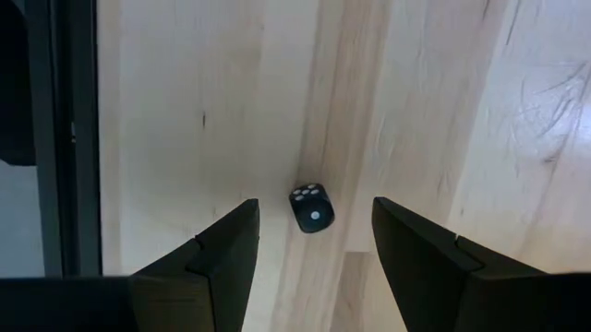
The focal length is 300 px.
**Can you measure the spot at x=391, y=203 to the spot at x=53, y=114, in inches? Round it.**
approx 5 in

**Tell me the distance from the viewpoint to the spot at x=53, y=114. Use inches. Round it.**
Maybe 4 in.

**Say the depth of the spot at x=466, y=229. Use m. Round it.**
Looks like 0.13 m.

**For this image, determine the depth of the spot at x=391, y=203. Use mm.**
104 mm or so.

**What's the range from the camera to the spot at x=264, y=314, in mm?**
Maybe 133 mm.

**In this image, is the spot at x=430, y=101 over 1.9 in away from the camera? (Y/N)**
Y

